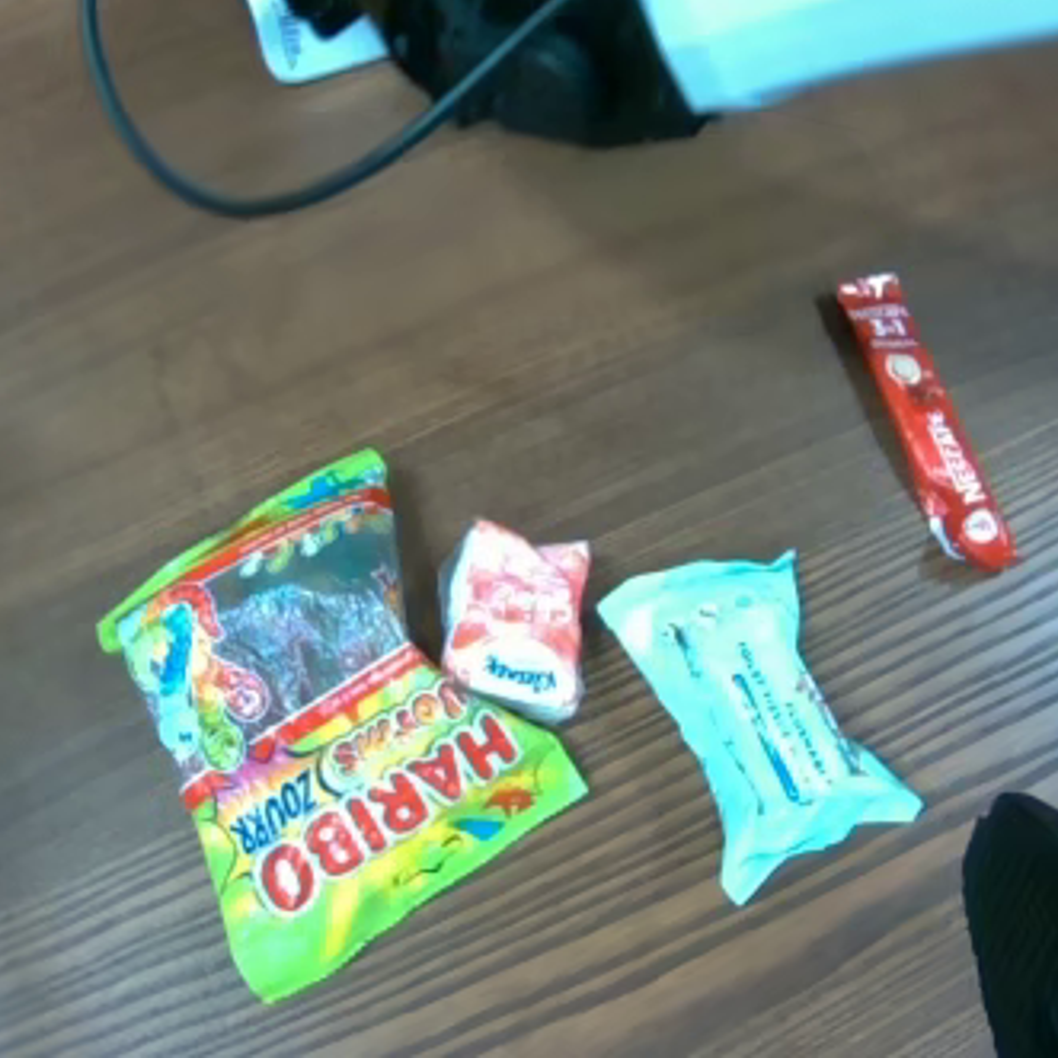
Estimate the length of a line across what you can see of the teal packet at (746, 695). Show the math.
Physical size ≈ 11.6 cm
Endpoints: (683, 568), (823, 848)
Apparent size = √((823 − 683)² + (848 − 568)²) = 313 px
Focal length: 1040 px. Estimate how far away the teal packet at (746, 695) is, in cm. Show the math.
Depth = focal length × physical size ÷ apparent size = 1040 × 11.6 ÷ 313 = 38.5 cm
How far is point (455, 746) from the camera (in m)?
0.387
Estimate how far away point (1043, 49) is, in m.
0.574
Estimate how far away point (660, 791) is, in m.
0.409
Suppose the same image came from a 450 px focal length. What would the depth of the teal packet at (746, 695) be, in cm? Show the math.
Depth = focal length × physical size ÷ apparent size = 450 × 11.6 ÷ 313 = 16.7 cm
